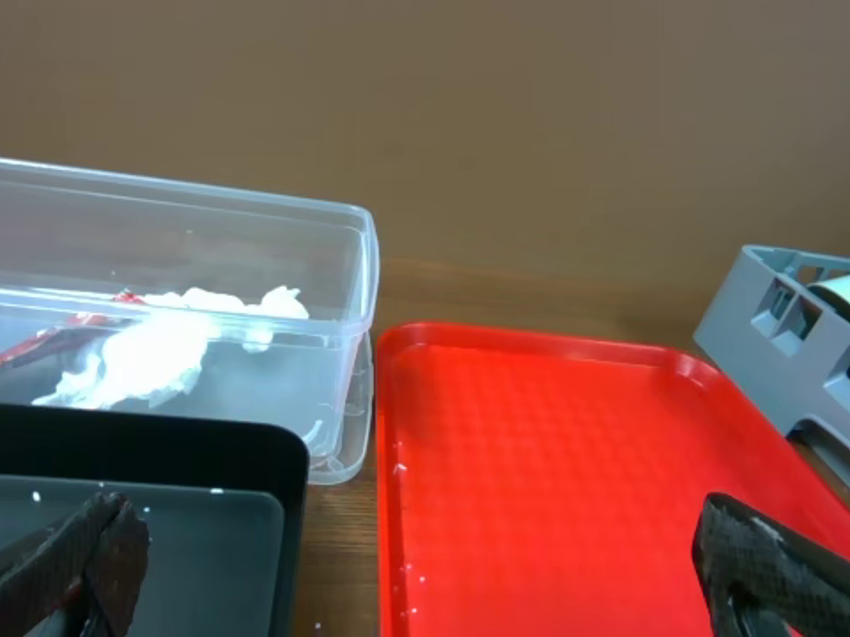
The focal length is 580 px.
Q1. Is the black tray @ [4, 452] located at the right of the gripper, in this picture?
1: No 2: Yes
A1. 1

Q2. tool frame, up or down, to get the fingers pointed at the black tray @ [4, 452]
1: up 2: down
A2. 2

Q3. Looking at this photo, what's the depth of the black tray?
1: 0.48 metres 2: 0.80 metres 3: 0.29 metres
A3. 3

